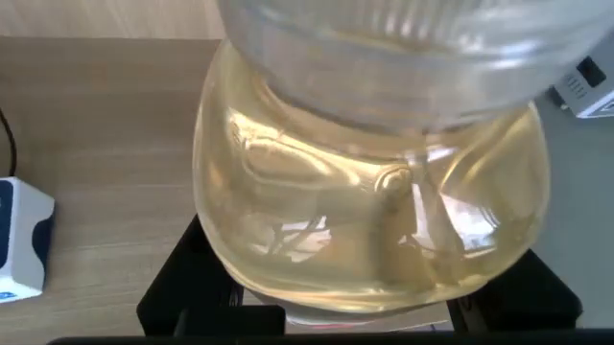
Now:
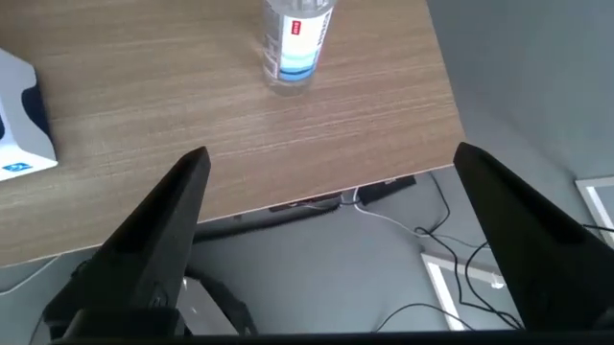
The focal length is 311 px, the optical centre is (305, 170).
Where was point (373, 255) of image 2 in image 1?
out of view
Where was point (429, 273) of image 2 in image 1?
out of view
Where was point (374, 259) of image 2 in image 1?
out of view
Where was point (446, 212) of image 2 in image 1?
out of view
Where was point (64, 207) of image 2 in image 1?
[30, 341]
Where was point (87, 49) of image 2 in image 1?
[106, 188]
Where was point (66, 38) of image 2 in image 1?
[91, 178]
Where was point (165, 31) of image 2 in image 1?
[176, 178]
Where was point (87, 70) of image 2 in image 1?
[100, 206]
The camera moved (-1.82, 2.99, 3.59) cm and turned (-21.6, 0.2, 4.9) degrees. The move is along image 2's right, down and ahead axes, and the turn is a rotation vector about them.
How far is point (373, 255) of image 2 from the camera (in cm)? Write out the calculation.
In image 1: out of view, so can't triangulate
Estimated depth: about 105.6 cm
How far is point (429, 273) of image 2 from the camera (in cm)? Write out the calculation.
In image 1: out of view, so can't triangulate
Estimated depth: about 105.0 cm
